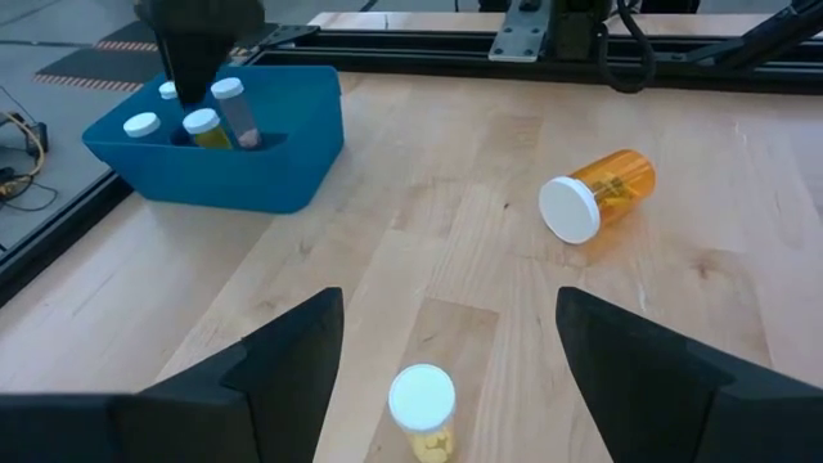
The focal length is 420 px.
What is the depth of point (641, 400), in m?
0.074
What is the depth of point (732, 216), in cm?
27.9
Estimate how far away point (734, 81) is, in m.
0.371
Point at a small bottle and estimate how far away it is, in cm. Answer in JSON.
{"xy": [587, 198], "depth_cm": 25.0}
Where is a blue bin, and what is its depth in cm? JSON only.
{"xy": [266, 179], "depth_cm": 30.6}
